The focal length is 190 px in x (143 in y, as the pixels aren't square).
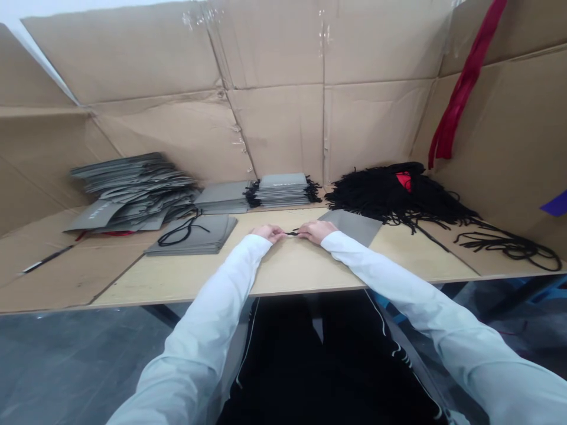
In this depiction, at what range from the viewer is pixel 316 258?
1.303 feet

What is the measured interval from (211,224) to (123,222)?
0.808 feet

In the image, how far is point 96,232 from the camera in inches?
23.31

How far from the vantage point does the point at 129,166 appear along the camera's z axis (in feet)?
1.797

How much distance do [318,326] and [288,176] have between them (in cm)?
65.9

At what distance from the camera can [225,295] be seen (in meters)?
0.302

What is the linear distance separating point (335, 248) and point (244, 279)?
0.186 meters

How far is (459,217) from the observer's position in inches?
18.11

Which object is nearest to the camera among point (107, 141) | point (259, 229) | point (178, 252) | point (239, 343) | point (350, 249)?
point (350, 249)

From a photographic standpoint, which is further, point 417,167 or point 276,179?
point 276,179

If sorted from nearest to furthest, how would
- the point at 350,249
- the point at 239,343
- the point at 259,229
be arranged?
the point at 350,249
the point at 259,229
the point at 239,343

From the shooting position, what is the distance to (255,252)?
38.2 cm

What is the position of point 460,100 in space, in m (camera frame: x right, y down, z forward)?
(0.430, -0.362, 0.421)

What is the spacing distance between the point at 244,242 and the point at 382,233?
332mm

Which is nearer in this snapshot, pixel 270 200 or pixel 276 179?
pixel 270 200

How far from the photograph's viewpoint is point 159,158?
0.661 m

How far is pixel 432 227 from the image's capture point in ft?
1.458

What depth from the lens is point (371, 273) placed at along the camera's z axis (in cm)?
31.2

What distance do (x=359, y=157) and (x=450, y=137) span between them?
0.914 ft

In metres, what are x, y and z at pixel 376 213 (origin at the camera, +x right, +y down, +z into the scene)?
(0.269, 0.002, 0.520)

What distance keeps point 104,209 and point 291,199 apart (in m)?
0.531

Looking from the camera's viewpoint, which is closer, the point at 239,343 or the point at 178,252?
the point at 178,252

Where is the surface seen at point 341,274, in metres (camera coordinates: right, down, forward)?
(0.111, 0.155, 0.349)
